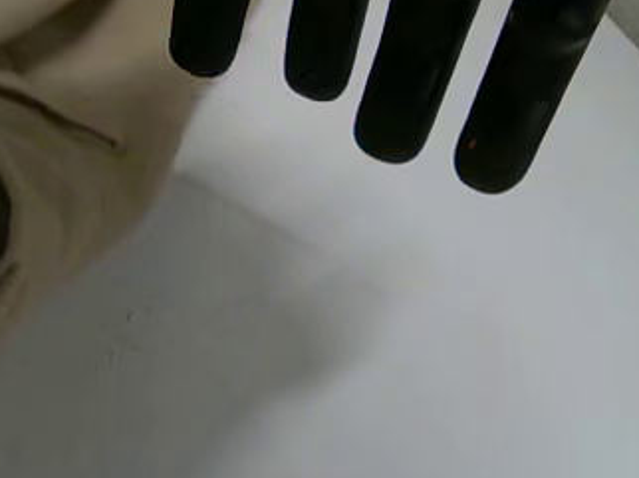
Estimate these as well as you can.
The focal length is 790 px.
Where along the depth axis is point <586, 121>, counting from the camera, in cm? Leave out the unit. 44.4
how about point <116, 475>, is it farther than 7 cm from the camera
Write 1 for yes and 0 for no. 1
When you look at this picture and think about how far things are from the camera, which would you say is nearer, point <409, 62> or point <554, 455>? point <409, 62>
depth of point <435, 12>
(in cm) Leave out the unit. 13.8
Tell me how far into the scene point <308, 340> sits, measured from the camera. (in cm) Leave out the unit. 21.0
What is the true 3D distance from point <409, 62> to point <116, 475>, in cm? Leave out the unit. 9.8
